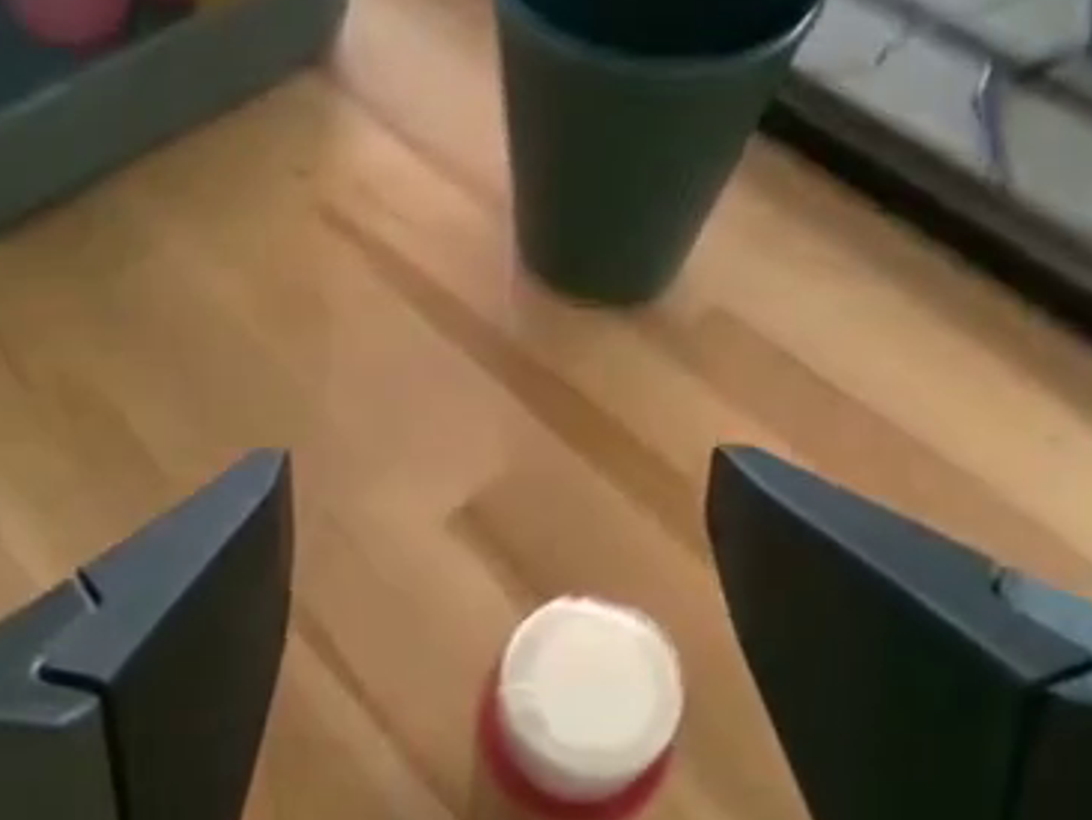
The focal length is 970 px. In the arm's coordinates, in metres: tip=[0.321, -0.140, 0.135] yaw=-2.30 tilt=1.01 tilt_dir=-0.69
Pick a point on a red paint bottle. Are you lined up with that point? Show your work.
Red paint bottle: pixel (583, 711)
Spot straight below the gripper: (518, 629)
Error right in the image: about 0.009 m
Error up in the image: about -0.013 m
Image right, in the arm's axes = (cos(yaw), sin(yaw)) = (cos(-2.30), sin(-2.30)) = (-0.666, -0.746)
Image up, in the arm's axes = (-sin(yaw), cos(yaw)) = (0.746, -0.666)
Move = error right * image right + error up * image up = 0.009 * (-0.666, -0.746) + (-0.013) * (0.746, -0.666) = (-0.016, 0.002) m
New position = tip + move = (0.321, -0.140) + (-0.016, 0.002) = (0.305, -0.138) m
Distance to move = sqrt((-0.016)^2 + 0.002^2) = 0.016 m
Lined up (within 0.02 m)? 0.016 < 0.02, so yes
